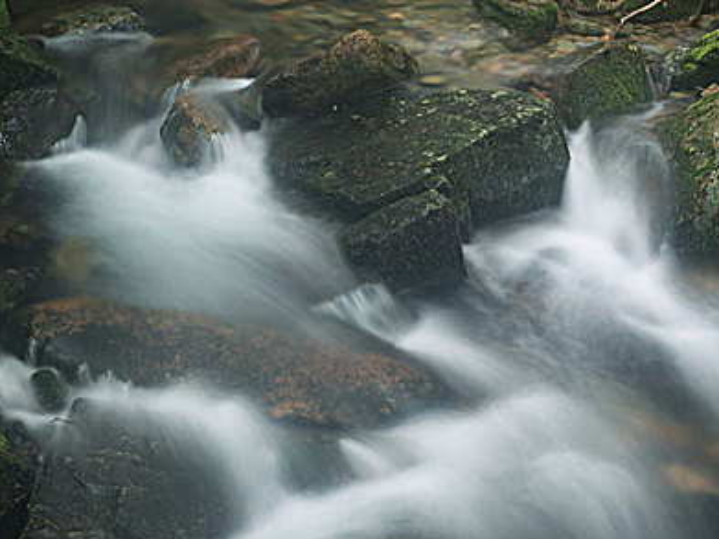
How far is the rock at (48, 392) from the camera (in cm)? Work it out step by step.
Edge pixels: (49, 368), (49, 412)
True size ≈ 26.7 cm
Size in the image = 412 - 368 = 44 px
Focal length ≈ 690 px
Distance from the camera = focal length · true size / size in the image = 690 · 26.7 / 44 = 418.7 cm
